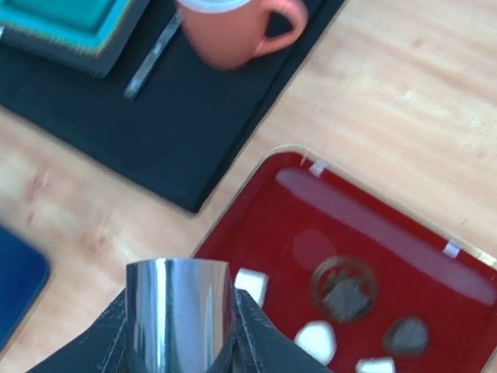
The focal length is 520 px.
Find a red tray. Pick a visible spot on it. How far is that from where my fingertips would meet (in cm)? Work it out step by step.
Where the fingertips would meet: at (179, 299), depth ≈ 14.9 cm
Red tray: at (301, 219), depth ≈ 46.1 cm
Ahead = object depth − fingertip depth = 46.1 − 14.9 = 31.2 cm
Right of the fingertips ≈ 10.7 cm
Down from the fingertips ≈ -3.4 cm
Straight-line distance = √(ahead² + right² + down²) = √(31.2² + 10.7² + (-3.4)²) = 33.2 cm
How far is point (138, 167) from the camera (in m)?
0.490
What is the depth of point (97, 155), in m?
0.502
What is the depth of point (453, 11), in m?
0.495
